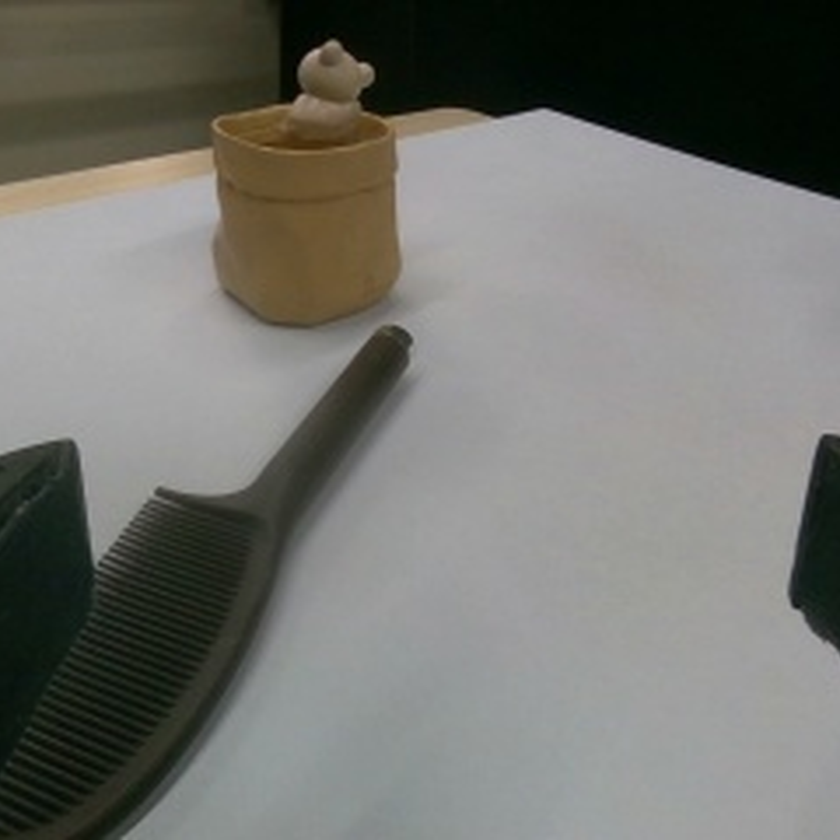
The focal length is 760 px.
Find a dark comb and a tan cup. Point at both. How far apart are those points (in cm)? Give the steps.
Dark comb: pixel (187, 572), depth ≈ 20.5 cm
Tan cup: pixel (309, 236), depth ≈ 30.4 cm
Gap in the image plane ≈ 11.8 cm
Depth gap = 30.4 - 20.5 = 9.9 cm
Distance = √(gap in the image plane² + depth gap²) = √(11.8² + 9.9²) = 15.4 cm
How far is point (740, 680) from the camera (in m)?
0.202
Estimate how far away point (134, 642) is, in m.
0.187
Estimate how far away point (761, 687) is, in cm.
20.1
